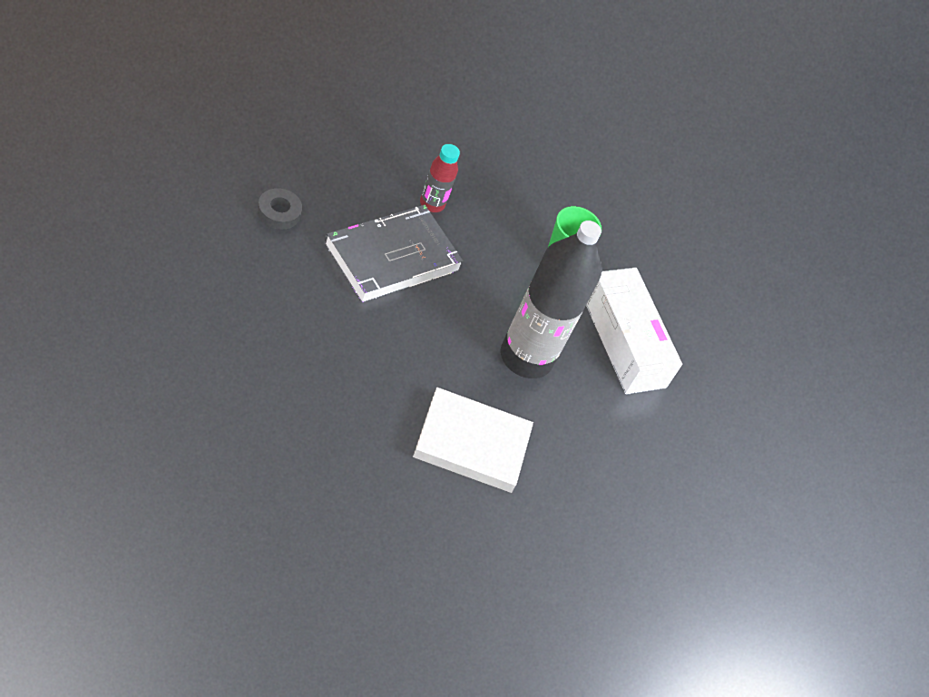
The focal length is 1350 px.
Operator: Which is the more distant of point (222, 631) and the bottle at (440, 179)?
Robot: The bottle at (440, 179) is the more distant one.
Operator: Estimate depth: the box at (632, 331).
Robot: Around 2.11 meters.
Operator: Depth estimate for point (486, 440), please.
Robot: Looks like 1.98 meters.
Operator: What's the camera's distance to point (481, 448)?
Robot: Maybe 1.97 meters.
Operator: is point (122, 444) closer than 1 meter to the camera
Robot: no
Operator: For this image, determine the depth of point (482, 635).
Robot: Approximately 1.83 meters.
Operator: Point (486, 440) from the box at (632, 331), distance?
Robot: Close to 0.31 meters.
